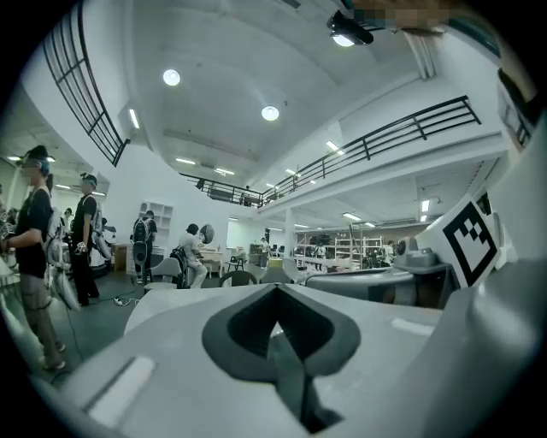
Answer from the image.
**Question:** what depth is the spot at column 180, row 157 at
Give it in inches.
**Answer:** ~238.0 inches

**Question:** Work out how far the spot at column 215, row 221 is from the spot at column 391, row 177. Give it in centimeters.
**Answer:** ~439.5 centimeters

